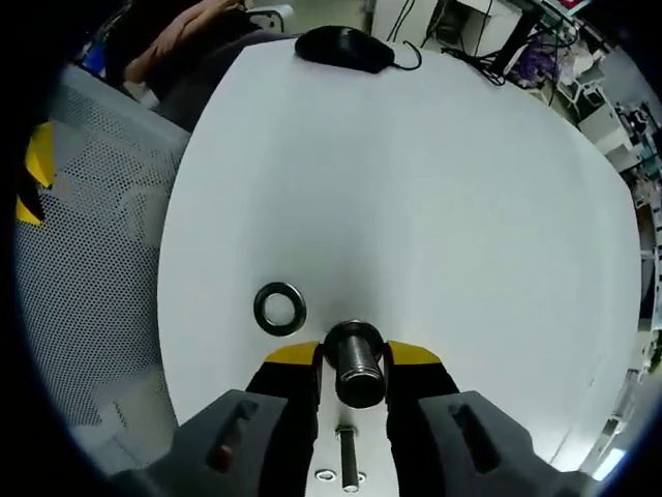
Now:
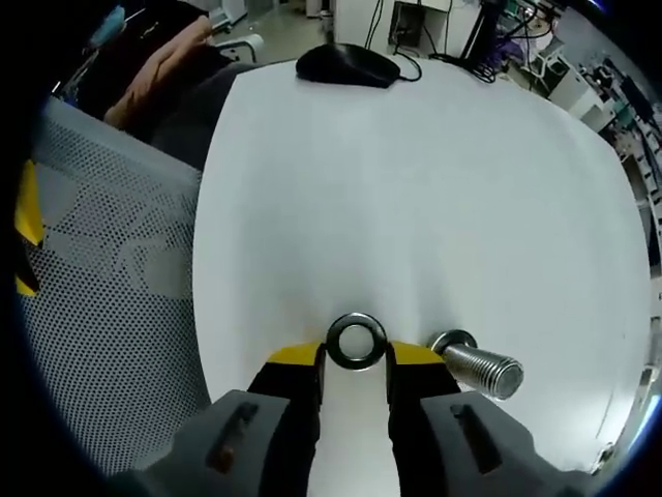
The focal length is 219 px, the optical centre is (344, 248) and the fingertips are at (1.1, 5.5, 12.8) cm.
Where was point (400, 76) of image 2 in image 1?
[394, 63]
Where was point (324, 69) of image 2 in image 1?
[321, 50]
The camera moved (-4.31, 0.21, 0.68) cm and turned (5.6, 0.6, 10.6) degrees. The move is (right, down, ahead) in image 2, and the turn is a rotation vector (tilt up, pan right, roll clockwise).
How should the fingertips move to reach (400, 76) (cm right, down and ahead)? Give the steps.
In image 1: (394, 63)
Lens distortion: too large to triangulate
Depth by eye ≈ 18.3 cm
Right of the camera ≈ 6.3 cm
Down from the camera ≈ -19.4 cm
From the fingertips = (right, down, depth) − fingertips = (6.3, -19.4, 18.3) − (1.1, 5.5, 12.8) = (5.2, -24.9, 5.5) cm
Would the fingertips close on that exact spot? no
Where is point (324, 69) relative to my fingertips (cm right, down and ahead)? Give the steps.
In image 1: (321, 50)
Lens distortion: too large to triangulate
Depth by eye ≈ 17.1 cm
Right of the camera ≈ -2.2 cm
Down from the camera ≈ -18.6 cm
From the fingertips = (right, down, depth) − fingertips = (-2.2, -18.6, 17.1) − (1.1, 5.5, 12.8) = (-3.3, -24.1, 4.3) cm
Would the fingertips close on that exact spot? no
